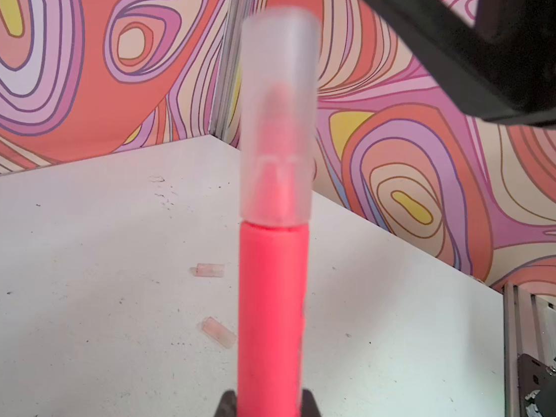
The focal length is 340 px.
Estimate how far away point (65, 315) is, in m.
0.339
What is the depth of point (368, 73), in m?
0.664
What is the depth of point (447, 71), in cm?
9.8
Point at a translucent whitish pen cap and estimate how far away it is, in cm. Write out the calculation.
Pixel: (281, 33)
Endpoints: (241, 115), (315, 119)
Span in the image = sqrt((315 - 241)^2 + (119 - 115)^2) = 74 px
Actual span ≈ 1.3 cm
Depth = focal length * actual span / span in the image = 340 * 1.3 / 74 = 6.0 cm
